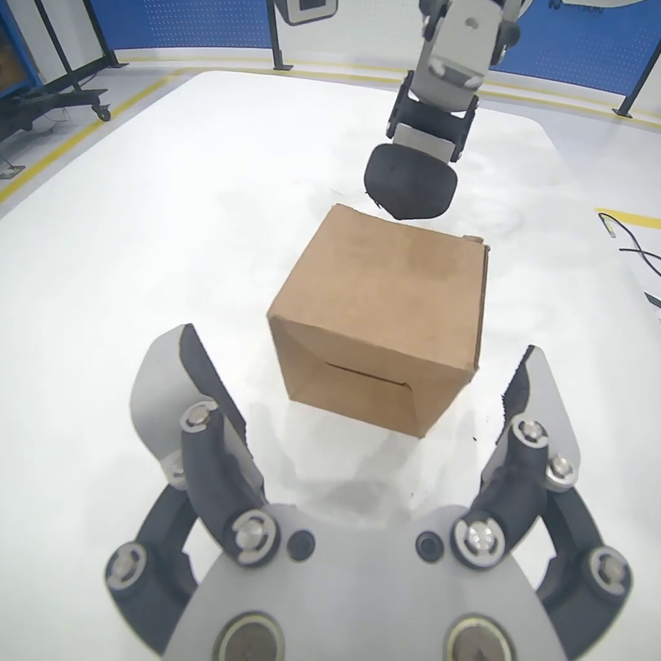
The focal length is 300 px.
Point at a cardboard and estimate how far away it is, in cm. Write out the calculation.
Pixel: (374, 317)
Edges: (276, 296), (479, 345)
Size in pixels = √((479 - 276)² + (345 - 296)²) = 209 px
Physical size ≈ 8.0 cm
Depth = focal length × physical size / size in pixels = 300 × 8.0 / 209 = 11.5 cm
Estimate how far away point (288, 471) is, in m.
0.154
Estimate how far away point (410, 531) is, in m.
0.061
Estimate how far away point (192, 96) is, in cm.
42.9
